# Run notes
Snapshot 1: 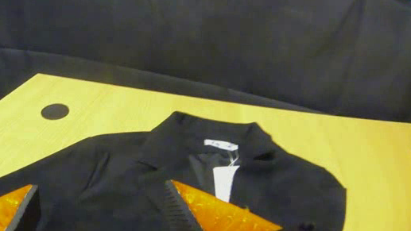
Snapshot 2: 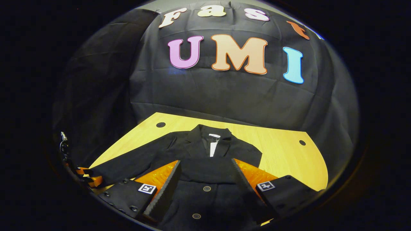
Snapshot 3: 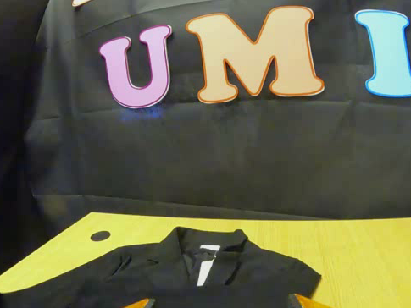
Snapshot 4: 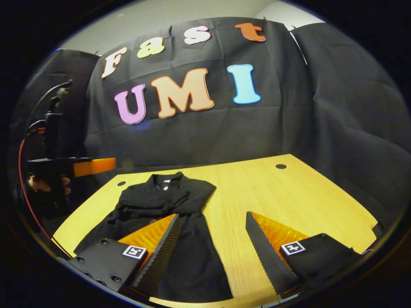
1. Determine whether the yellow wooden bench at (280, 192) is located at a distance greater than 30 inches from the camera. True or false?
false
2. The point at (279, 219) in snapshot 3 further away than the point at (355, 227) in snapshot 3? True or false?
true
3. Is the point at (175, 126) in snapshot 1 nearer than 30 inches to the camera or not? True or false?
true
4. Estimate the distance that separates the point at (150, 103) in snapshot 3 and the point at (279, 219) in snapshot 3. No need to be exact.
23 inches
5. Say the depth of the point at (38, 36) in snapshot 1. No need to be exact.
26 inches
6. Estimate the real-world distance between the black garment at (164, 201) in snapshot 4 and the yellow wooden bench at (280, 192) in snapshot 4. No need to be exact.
14 inches
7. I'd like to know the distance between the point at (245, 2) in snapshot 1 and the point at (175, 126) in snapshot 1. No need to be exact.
15 inches
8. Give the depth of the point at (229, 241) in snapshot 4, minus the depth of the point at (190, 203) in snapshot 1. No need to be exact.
5 inches
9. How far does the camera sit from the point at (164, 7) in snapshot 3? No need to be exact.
31 inches
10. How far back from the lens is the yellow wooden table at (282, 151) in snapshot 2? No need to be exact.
15 inches
